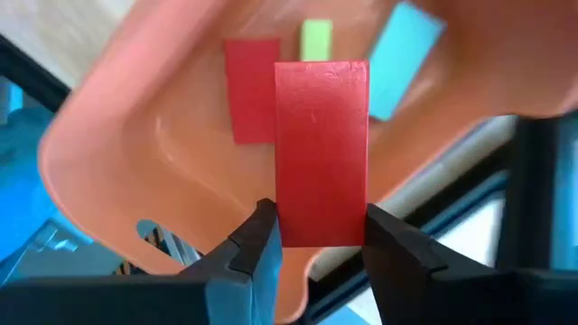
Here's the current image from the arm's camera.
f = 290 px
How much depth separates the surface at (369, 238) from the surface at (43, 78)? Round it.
8 cm.
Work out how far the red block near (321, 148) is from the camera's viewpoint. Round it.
The depth is 9 cm.
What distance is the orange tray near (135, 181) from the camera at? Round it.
I'd say 17 cm.
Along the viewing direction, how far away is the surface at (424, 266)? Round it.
Approximately 6 cm.
